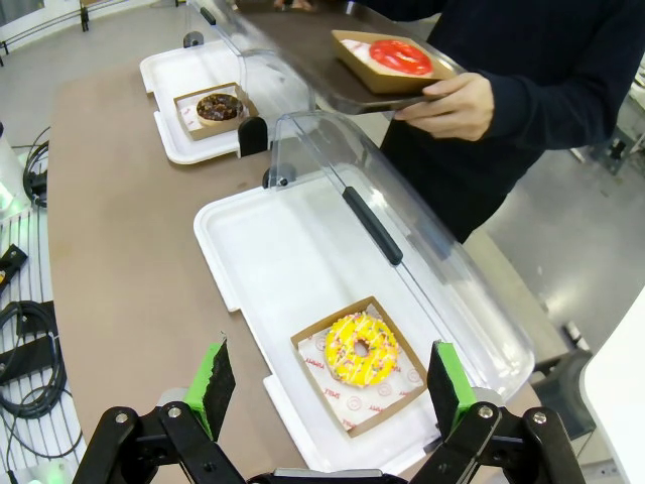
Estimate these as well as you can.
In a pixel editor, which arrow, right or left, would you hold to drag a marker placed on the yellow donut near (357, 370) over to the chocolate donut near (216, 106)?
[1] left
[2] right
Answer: 1
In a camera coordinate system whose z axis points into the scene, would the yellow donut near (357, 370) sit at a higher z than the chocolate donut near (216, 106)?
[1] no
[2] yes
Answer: 1
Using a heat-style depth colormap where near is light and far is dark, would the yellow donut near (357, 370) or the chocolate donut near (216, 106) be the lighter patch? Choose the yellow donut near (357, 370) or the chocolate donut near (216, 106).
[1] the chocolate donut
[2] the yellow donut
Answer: 2
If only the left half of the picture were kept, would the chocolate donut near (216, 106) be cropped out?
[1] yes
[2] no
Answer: 2
